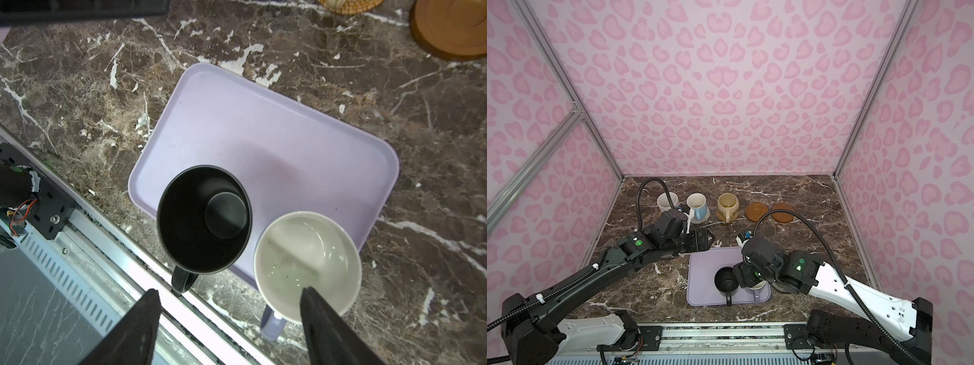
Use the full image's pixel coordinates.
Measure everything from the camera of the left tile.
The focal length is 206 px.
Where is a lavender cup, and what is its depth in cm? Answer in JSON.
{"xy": [307, 262], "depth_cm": 24.8}
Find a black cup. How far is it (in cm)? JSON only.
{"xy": [204, 217], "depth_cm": 27.4}
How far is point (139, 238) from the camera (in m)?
0.306
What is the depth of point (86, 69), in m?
0.363
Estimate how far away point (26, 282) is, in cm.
33.5
